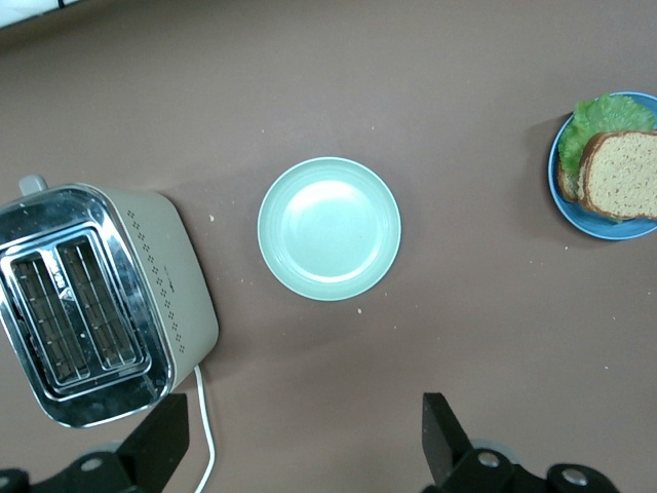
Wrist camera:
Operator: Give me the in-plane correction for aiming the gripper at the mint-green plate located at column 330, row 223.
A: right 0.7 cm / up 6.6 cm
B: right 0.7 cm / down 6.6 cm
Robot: A
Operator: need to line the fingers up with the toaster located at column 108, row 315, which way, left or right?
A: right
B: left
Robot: B
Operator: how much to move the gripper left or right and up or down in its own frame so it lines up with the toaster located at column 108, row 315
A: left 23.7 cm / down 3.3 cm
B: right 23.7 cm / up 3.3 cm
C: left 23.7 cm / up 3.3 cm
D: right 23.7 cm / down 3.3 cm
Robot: A
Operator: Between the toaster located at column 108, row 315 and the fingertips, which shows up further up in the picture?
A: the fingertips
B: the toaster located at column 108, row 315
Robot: B
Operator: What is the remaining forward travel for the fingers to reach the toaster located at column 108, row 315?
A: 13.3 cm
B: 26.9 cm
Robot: B
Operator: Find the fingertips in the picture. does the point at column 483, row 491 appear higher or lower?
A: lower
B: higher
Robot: A
